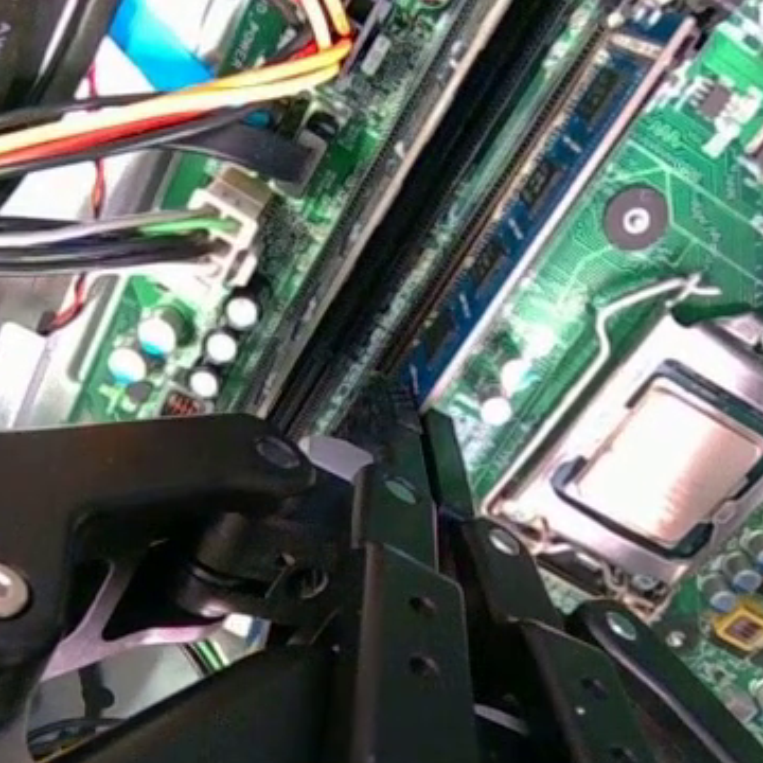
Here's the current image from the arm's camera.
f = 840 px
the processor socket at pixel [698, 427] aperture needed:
6cm.
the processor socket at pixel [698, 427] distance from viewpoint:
17cm.
